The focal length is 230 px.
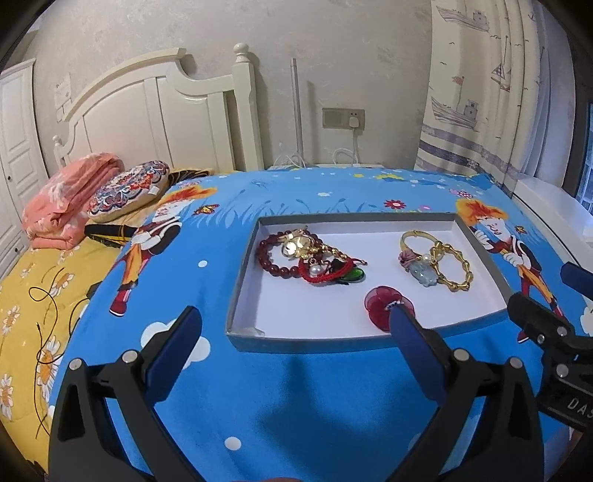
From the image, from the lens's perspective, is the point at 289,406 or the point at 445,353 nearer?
the point at 445,353

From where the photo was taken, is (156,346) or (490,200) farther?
(490,200)

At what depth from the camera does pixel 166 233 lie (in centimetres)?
33.4

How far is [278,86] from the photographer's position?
0.75m

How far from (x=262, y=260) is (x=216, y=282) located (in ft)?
0.20

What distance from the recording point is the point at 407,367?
0.16 metres

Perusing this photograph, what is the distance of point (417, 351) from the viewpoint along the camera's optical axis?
0.254 ft

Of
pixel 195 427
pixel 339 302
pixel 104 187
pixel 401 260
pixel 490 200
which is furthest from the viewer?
pixel 104 187

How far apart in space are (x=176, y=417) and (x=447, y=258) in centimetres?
34.2

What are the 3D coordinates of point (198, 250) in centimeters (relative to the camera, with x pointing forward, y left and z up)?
(29.9, 13.5, -1.0)

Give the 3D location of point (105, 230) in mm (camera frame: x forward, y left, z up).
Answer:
(576, 647, 46)

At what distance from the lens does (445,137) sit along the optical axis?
0.54 m

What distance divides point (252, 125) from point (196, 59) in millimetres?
429

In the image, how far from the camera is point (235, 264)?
0.28 m

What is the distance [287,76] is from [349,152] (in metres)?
0.41

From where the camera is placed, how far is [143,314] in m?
0.21

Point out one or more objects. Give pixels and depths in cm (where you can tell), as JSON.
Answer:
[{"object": "pearl", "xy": [315, 273], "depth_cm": 23.7}, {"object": "dark red bead bracelet", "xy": [269, 261]}, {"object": "yellow flowered sheet", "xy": [26, 297]}, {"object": "jewelry box", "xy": [237, 297], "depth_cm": 19.8}, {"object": "white headboard", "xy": [148, 122], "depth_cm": 80.0}, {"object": "red round clip", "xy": [380, 305], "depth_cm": 18.5}]

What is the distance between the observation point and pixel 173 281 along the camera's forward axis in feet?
0.84
